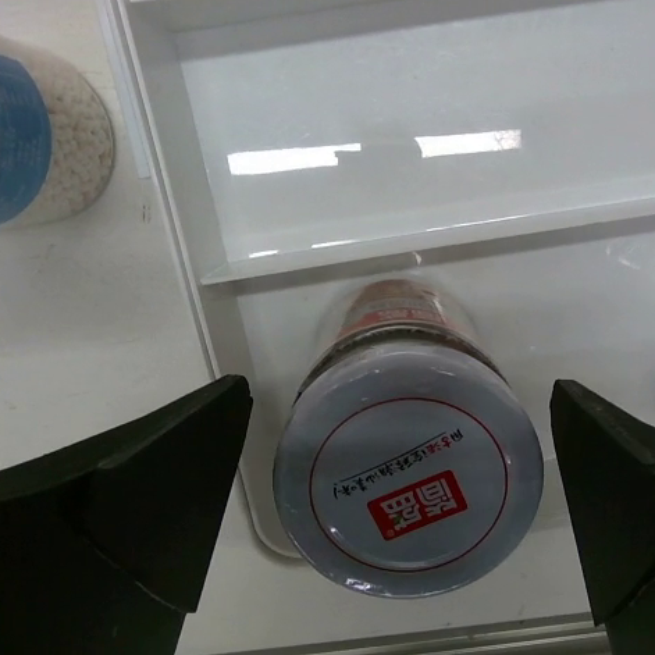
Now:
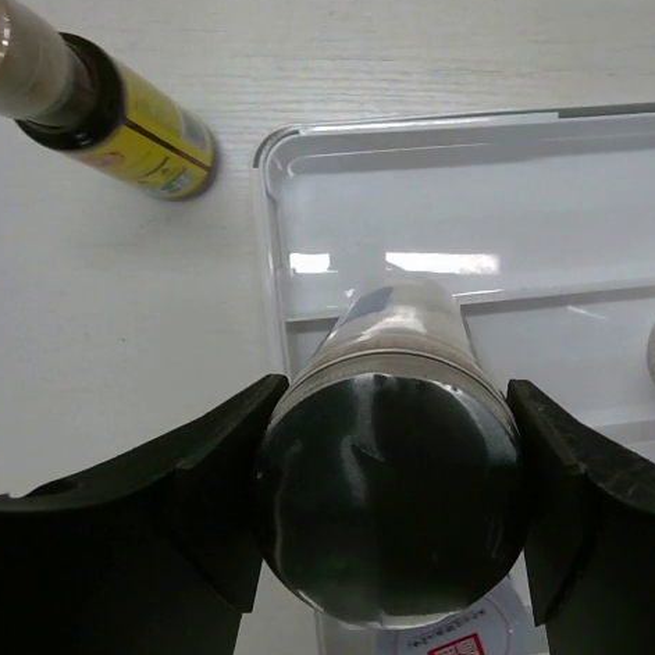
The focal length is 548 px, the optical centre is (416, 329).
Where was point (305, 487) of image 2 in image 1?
moved
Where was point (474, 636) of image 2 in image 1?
[447, 475]
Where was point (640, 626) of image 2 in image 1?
on the gripper
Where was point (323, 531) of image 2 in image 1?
moved
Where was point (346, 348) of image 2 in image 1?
moved
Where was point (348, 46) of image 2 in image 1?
out of view
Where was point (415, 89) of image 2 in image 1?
out of view
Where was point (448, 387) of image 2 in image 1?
moved
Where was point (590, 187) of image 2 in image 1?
out of view
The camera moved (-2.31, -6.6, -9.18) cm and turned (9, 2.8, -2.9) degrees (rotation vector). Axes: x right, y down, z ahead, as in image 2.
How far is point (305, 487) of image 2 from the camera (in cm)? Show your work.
Same point in image 1: it moved, so can't triangulate
Depth ~ 10.3 cm
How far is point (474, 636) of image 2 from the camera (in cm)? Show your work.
Same point in image 1: (447, 475)
Lens distortion: small
With the camera's turn undone = (447, 475) rotated by (-9, -2.8, 2.9) degrees = (411, 573)
Disparity in x = 411 - 474 = -63 px
Pixels from centre = 411 - 416 = -5 px
Depth = (focal length * move right - pixels from centre * move ahead) / disparity = (548 * (-2.31) - (-5) * (-9.18)) / (-63) = (-1265.88 - 45.9) / (-63) = -1311.78 / (-63) = 20.8 cm
